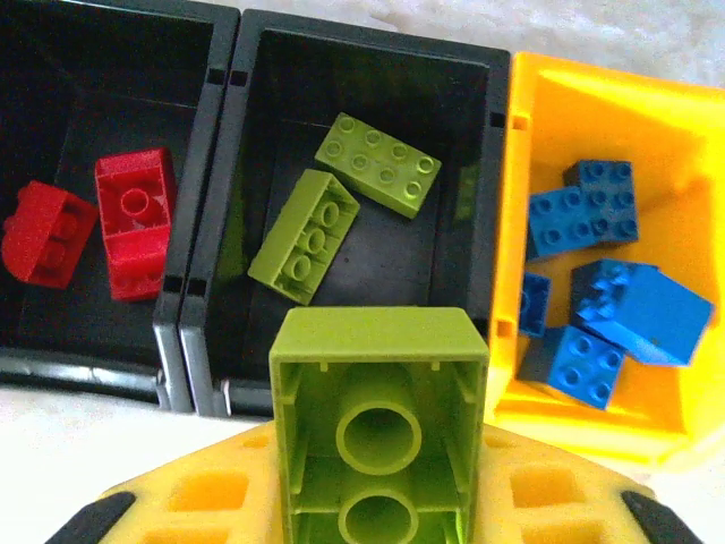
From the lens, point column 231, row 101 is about 7.2 inches away.
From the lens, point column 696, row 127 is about 8.3 inches away.
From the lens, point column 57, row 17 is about 7.8 inches away.
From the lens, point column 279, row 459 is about 2.8 inches away.
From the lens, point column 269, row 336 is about 9.6 inches away.
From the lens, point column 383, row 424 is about 3.1 inches away.
